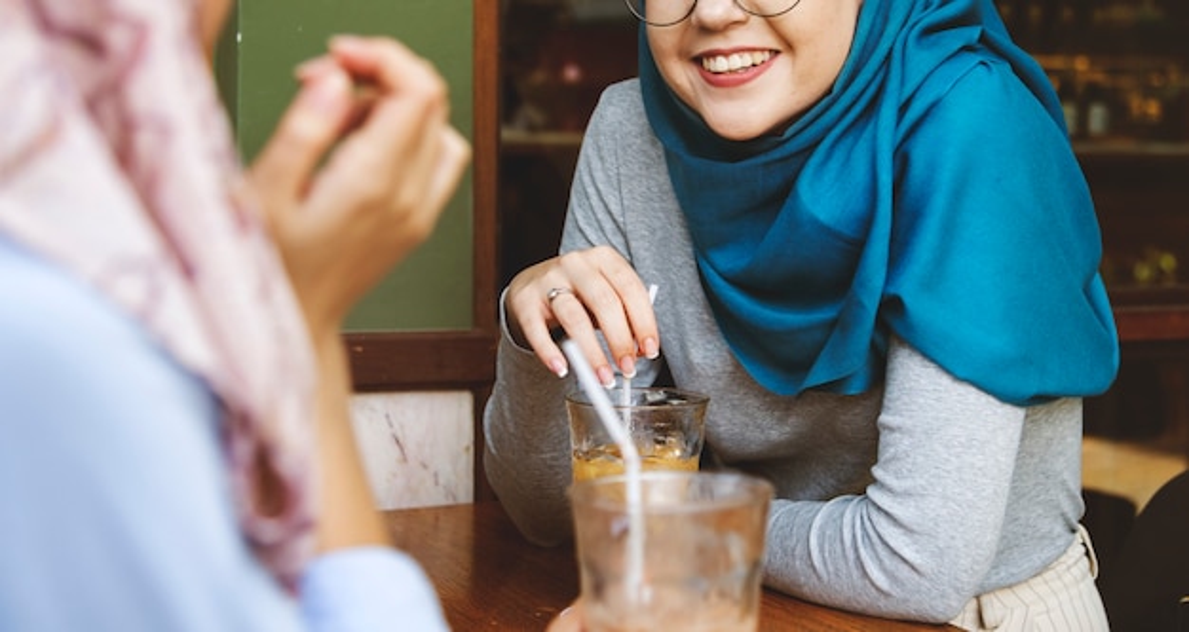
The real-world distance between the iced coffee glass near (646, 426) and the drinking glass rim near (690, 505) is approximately 0.305 meters.
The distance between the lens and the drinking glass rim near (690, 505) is 0.957 meters.
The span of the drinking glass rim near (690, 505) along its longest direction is 0.095 meters.
